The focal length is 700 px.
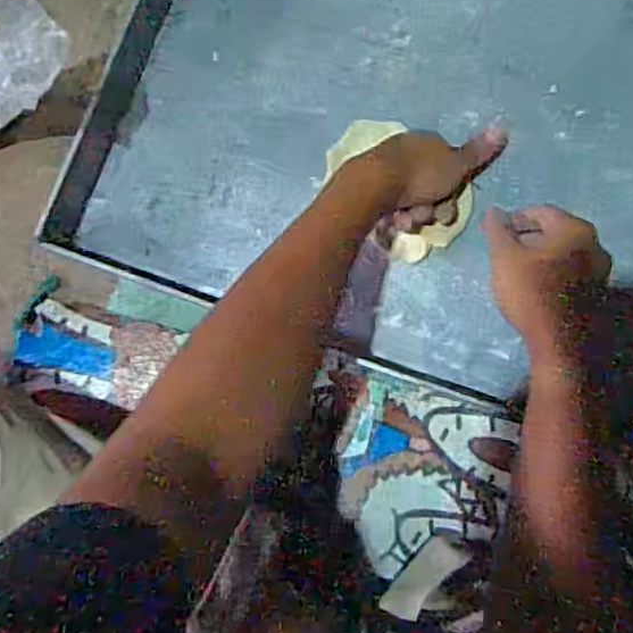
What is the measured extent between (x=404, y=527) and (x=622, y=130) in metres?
0.378

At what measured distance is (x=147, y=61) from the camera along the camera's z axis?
608 millimetres

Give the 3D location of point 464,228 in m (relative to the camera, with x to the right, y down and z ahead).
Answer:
(0.123, -0.073, 0.574)

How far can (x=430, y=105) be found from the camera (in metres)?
0.604

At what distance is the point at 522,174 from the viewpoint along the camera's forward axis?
23.22 inches

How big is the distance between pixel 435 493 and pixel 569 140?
1.047ft

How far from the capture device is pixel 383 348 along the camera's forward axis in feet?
1.871

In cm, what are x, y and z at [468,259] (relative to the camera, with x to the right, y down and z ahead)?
(12.7, -4.7, 57.5)

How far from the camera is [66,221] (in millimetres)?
586

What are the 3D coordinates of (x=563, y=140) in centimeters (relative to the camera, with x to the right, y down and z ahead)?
(21.3, -15.2, 59.1)

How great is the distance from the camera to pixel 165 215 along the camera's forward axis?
602 millimetres

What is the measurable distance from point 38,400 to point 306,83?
0.349m

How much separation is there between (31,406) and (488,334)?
0.370 meters

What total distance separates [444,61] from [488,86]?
0.044m

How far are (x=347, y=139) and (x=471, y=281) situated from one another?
15.8cm

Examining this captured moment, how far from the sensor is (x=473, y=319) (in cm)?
57.3

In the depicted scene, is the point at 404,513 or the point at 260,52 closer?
the point at 404,513

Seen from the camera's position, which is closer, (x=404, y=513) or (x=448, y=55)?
(x=404, y=513)

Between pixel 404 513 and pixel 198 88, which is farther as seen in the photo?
pixel 198 88

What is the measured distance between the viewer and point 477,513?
0.547m

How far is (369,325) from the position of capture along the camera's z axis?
572mm
